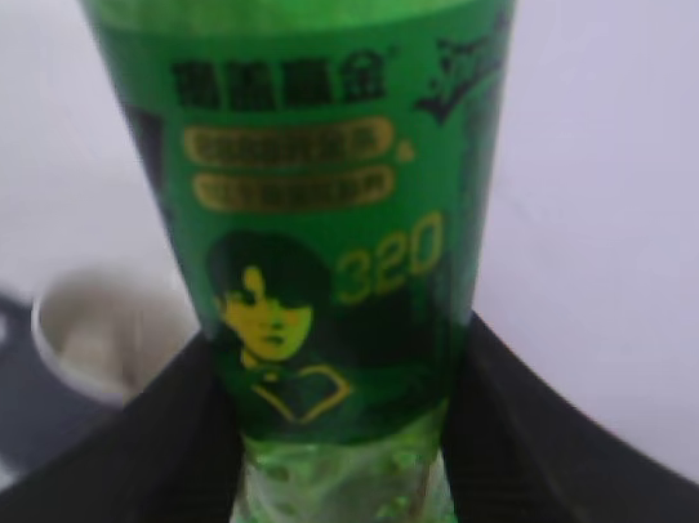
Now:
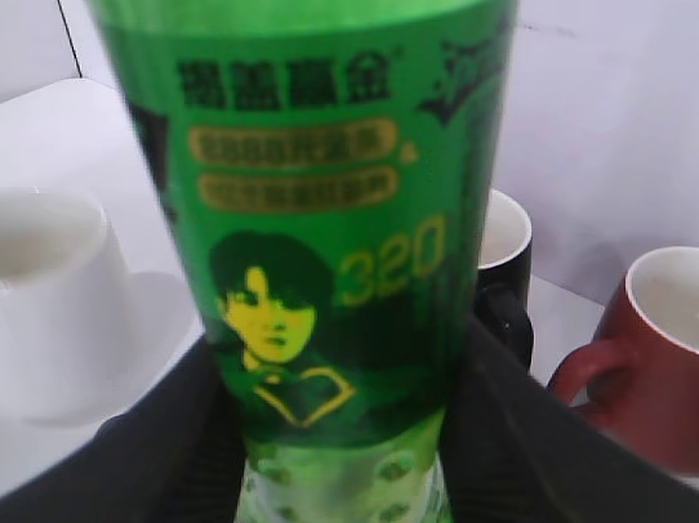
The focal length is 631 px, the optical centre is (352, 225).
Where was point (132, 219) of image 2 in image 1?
[54, 186]
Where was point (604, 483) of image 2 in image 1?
on the gripper
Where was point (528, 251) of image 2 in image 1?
hidden
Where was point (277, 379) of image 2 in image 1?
moved
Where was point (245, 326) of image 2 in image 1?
moved
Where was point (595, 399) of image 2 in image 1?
out of view
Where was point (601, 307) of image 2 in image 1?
hidden
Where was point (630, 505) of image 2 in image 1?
on the gripper
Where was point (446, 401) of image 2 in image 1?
on the gripper
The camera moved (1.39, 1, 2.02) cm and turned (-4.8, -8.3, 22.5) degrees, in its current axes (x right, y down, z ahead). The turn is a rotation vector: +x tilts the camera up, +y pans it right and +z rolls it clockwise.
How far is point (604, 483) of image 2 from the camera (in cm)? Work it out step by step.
Match in image 1: it moves with the camera, so can't triangulate
Depth by eye ≈ 6.6 cm
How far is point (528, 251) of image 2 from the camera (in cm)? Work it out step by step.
Match in image 1: hidden, so can't triangulate
Depth by eye ≈ 34.4 cm
